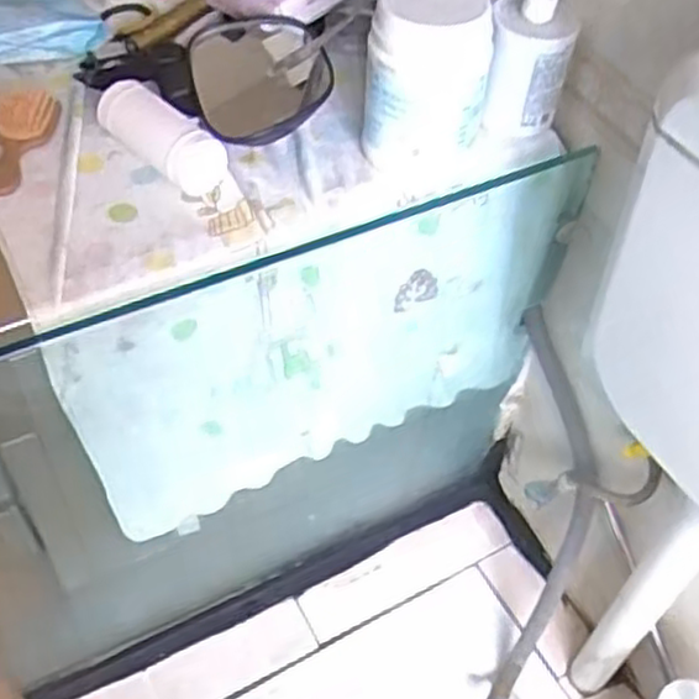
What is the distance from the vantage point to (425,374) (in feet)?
3.458

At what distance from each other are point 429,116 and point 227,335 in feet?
0.894

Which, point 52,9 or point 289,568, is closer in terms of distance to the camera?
point 52,9

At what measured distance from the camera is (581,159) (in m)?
0.875

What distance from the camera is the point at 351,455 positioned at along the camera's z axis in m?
1.171

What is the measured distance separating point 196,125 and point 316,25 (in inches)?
8.42

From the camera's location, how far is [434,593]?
128.6cm

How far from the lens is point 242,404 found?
913 millimetres

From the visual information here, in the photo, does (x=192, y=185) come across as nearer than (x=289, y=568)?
Yes

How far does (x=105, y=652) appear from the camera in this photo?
119.4cm

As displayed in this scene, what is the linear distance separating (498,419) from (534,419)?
0.166 feet

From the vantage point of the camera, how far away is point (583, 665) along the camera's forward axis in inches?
44.71

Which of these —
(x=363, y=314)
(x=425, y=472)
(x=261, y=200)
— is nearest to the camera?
(x=261, y=200)

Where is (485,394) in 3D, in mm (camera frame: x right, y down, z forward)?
(182, 60, 1165)

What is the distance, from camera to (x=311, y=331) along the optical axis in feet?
2.913

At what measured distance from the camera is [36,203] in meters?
0.798

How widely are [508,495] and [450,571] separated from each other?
0.145m

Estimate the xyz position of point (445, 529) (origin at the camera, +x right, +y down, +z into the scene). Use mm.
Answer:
(149, 279, 1356)

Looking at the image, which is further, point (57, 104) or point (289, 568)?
point (289, 568)

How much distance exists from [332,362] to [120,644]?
1.814 ft

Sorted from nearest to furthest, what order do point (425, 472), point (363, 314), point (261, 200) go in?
1. point (261, 200)
2. point (363, 314)
3. point (425, 472)

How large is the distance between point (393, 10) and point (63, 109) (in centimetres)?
35.4

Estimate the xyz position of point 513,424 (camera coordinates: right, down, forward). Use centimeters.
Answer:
(23.5, 10.7, 125.4)
